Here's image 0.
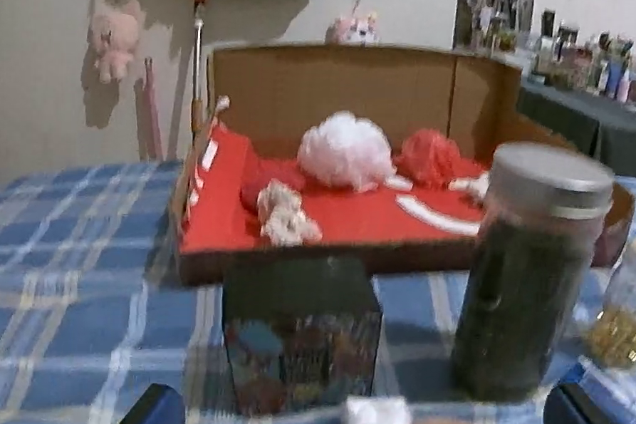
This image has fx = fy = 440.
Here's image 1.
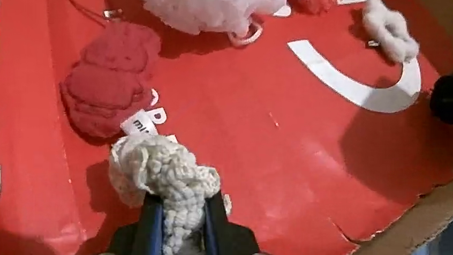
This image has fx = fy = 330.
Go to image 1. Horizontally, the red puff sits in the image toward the left.
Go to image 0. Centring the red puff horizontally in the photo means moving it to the left.
